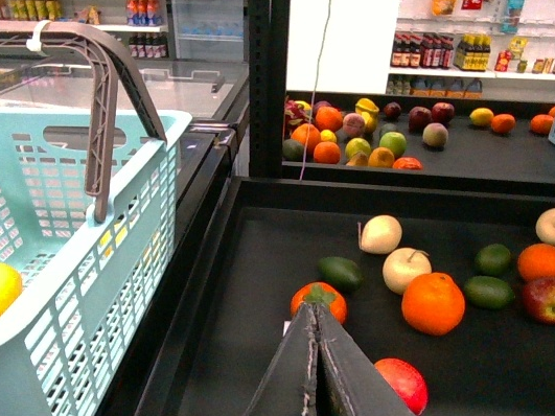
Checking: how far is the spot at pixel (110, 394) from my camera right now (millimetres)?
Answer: ~381 mm
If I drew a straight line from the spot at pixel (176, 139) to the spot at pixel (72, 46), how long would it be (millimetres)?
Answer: ~153 mm
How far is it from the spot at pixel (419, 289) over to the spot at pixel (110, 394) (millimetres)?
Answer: ~474 mm
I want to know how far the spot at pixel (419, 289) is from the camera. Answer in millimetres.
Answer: ~656 mm
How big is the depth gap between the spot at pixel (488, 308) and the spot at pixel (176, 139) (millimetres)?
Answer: ~289 mm
